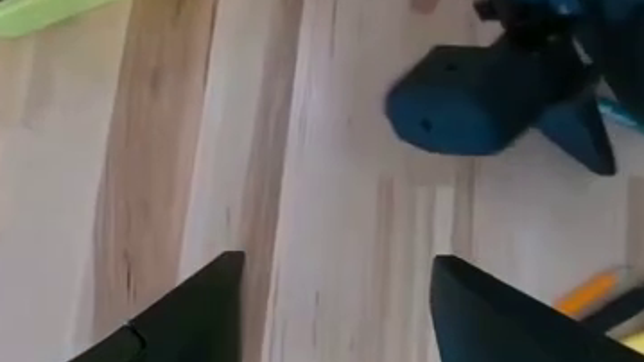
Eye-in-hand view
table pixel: [336, 341]
